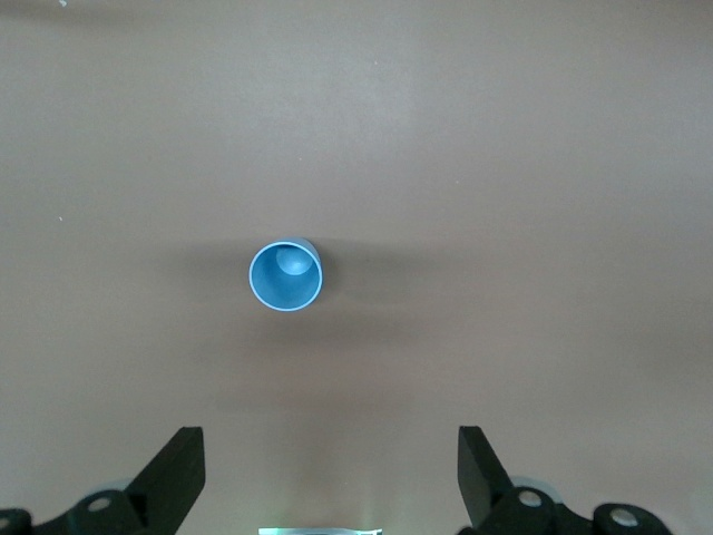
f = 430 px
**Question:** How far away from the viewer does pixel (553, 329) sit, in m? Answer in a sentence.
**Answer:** Measured from the camera, pixel (553, 329) is 0.62 m away.

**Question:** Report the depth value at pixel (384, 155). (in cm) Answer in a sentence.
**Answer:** Pixel (384, 155) is at a depth of 54 cm.

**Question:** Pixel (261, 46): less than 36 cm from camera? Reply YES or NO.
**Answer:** NO

